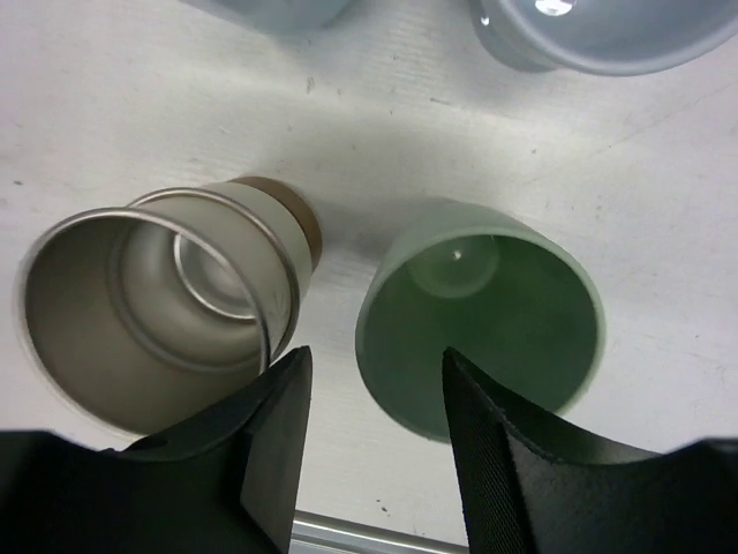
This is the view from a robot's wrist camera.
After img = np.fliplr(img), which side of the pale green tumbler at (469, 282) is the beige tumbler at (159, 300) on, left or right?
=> right
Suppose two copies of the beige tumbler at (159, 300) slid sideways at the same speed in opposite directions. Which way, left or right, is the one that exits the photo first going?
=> left
